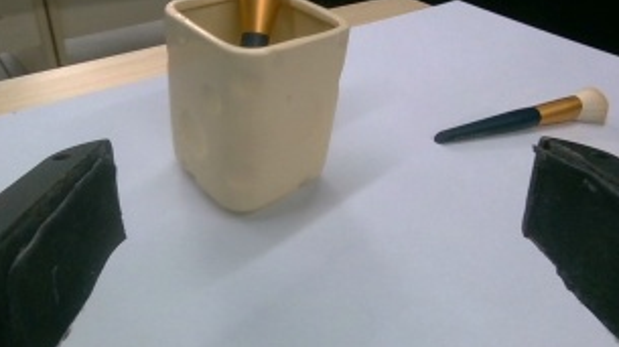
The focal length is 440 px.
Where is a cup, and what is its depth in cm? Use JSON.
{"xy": [252, 96], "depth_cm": 21.1}
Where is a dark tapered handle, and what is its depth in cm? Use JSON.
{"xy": [522, 118], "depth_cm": 35.9}
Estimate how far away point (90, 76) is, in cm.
42.8
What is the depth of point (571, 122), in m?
0.385
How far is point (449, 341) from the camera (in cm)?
20.7
